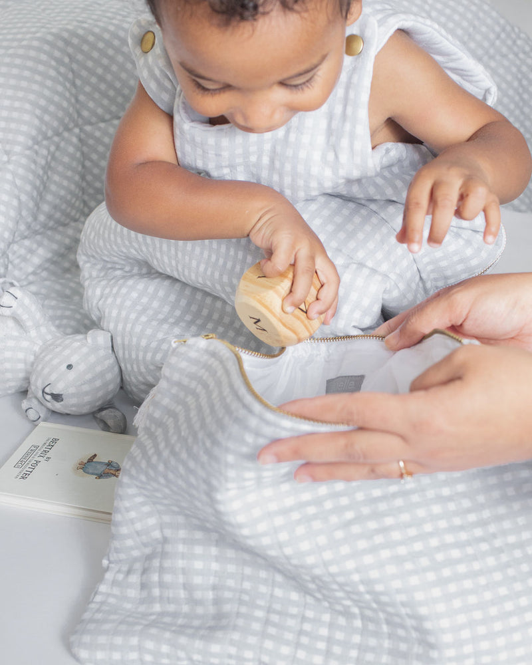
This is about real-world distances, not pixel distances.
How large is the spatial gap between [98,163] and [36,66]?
0.65ft

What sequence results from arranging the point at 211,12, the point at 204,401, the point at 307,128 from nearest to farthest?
1. the point at 211,12
2. the point at 204,401
3. the point at 307,128

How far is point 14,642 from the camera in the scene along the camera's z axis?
2.55 ft

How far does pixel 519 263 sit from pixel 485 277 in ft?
1.17

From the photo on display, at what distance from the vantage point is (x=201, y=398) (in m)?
0.73

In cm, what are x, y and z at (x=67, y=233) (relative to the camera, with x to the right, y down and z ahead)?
(-37, -18, 130)

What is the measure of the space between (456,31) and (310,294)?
69 centimetres

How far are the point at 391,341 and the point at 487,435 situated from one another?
236 mm

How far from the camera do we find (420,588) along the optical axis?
668mm

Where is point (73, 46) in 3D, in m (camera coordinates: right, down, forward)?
(-0.33, -0.49, 1.21)

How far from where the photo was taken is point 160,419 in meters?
0.78

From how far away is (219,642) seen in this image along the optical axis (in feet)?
2.38

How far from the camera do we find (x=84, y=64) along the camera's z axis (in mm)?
1226

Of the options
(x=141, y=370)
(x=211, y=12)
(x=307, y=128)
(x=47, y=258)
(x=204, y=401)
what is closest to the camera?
(x=211, y=12)

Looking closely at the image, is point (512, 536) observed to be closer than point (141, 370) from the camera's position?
Yes

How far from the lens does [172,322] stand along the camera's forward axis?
1060 millimetres

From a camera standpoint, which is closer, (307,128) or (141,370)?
(307,128)

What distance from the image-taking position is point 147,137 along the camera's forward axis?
94 centimetres

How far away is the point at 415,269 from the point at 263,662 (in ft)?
1.68

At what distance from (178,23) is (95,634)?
0.62 m

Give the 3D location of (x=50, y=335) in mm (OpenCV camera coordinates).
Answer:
(-336, 5, 1093)

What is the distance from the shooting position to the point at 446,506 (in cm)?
72
